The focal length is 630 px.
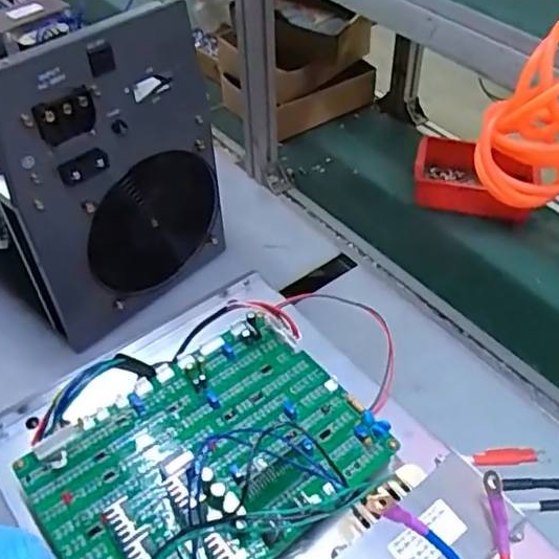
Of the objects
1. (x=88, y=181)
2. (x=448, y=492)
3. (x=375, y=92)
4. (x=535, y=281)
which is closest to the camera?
(x=448, y=492)

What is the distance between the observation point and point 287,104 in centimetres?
107.3

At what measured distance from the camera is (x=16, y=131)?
2.022 ft

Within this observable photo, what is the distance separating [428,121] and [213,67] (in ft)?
1.392

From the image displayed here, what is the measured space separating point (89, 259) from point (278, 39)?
488 millimetres

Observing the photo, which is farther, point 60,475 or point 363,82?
point 363,82

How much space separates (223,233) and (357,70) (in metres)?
0.454

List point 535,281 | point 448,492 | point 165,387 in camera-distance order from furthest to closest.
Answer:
point 535,281 > point 165,387 > point 448,492

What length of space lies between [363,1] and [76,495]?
23.00 inches

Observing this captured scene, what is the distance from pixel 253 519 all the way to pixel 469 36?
0.515 meters

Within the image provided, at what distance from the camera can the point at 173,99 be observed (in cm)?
72.1

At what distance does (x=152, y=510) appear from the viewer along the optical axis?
15.41 inches

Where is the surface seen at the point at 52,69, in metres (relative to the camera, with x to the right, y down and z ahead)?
(-0.204, -0.190, 0.585)

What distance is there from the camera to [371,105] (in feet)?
3.935

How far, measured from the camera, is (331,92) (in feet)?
3.696

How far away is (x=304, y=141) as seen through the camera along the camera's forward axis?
112.4cm

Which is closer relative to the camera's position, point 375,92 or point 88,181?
point 88,181

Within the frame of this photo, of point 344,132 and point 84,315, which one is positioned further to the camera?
point 344,132

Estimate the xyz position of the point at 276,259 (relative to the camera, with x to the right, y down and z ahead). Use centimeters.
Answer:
(-0.3, -3.1, 94.7)

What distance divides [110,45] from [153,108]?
99 mm

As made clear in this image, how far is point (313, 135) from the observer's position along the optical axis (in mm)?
1141

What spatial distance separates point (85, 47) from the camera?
1.967 feet

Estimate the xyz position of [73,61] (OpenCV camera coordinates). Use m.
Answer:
(-0.190, -0.202, 0.597)
